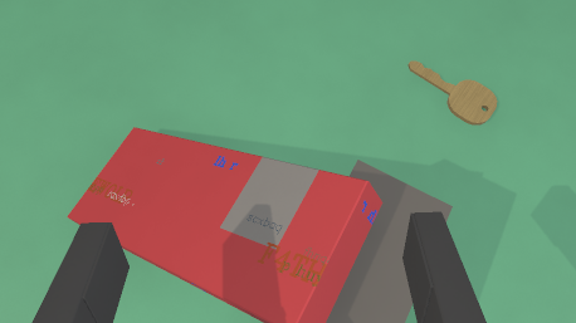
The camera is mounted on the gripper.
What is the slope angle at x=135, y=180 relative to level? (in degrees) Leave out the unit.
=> 33
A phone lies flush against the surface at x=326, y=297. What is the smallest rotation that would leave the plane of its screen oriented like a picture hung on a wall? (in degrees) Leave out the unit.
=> 33
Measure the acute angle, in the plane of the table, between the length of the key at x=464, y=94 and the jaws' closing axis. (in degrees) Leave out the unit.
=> 38
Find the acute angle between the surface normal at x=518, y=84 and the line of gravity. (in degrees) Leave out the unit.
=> 0
